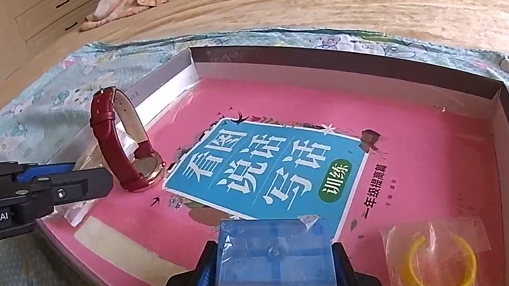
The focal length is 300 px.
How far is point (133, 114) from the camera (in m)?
0.195
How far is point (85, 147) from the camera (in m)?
0.203
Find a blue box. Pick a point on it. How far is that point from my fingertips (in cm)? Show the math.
Where the fingertips would meet: pixel (276, 259), depth ≈ 12.9 cm
Blue box: pixel (269, 261), depth ≈ 10.1 cm
Forward = object depth - fingertip depth = 10.1 - 12.9 = -2.8 cm
Right of the fingertips ≈ -0.3 cm
Down from the fingertips ≈ -0.7 cm
Distance = √(forward² + right² + down²) = √((-2.8)² + (-0.3)² + (-0.7)²) = 2.9 cm
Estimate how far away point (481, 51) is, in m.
0.270
